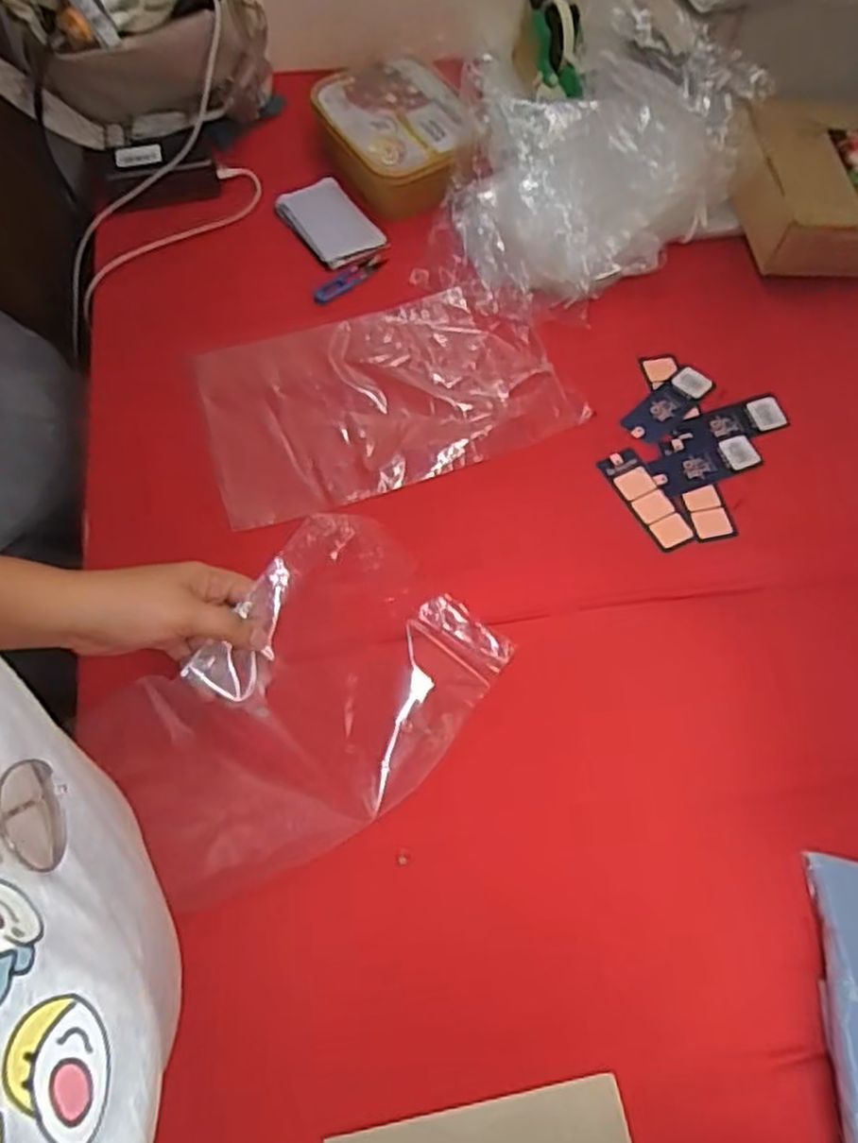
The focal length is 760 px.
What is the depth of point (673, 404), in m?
0.811
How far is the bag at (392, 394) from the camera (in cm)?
79.8
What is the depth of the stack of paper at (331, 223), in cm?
90.9
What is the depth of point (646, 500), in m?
0.756
